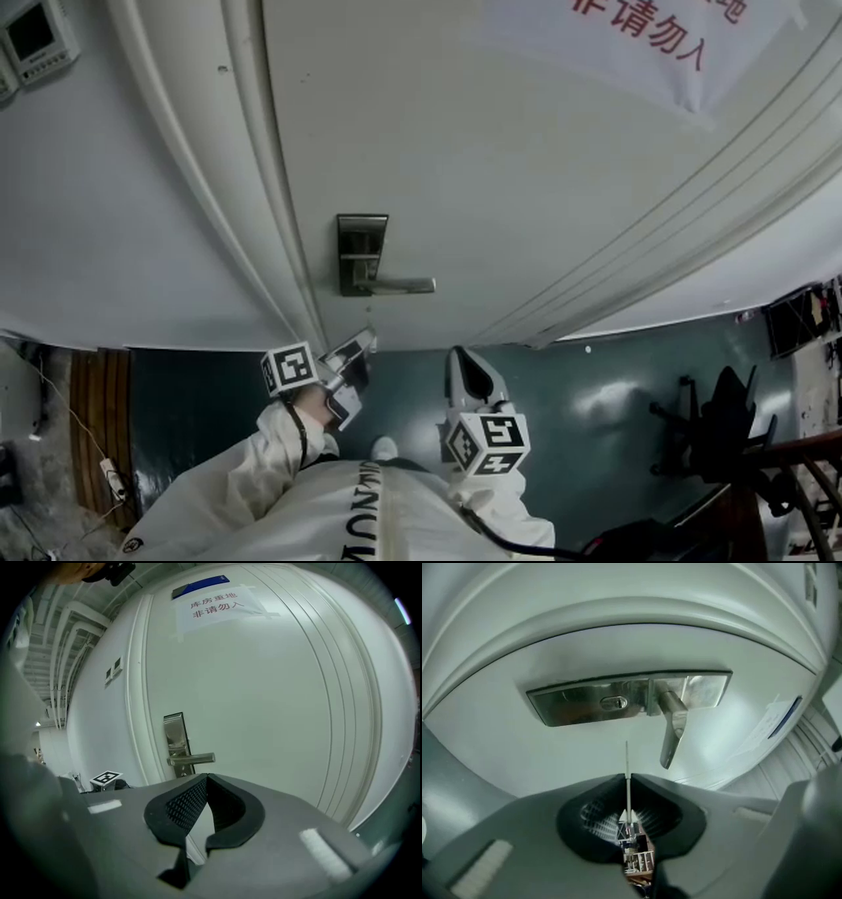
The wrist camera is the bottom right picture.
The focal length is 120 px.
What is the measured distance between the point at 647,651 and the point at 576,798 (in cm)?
15.2

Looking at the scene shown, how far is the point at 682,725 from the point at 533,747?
284 millimetres

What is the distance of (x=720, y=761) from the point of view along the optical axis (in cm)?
45.0

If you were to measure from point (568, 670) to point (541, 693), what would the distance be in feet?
0.170

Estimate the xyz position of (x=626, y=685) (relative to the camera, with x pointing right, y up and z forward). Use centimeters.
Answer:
(-0.7, 5.6, 13.9)

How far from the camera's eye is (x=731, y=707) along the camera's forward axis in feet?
0.686

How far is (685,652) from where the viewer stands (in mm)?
121

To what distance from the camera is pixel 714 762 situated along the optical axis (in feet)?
1.457

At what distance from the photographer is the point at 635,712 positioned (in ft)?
0.566

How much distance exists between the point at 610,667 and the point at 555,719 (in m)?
0.118

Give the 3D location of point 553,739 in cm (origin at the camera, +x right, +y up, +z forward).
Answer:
(-14.9, -1.9, 20.3)

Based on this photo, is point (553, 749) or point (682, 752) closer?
point (553, 749)

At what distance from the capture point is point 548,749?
22.1 cm

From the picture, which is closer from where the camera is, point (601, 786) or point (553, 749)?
point (601, 786)

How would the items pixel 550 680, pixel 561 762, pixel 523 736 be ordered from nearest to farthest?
pixel 550 680 < pixel 523 736 < pixel 561 762

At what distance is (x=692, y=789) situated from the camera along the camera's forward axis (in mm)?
76

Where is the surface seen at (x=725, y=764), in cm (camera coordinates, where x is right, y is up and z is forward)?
(46.5, -17.4, 50.2)

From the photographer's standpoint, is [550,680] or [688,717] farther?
[688,717]

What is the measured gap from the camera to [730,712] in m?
0.220

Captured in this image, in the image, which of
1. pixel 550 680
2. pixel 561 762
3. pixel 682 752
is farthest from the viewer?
pixel 682 752

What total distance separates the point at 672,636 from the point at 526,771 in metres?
0.474

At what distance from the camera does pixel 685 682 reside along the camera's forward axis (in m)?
0.144

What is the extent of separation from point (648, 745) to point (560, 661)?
216 mm
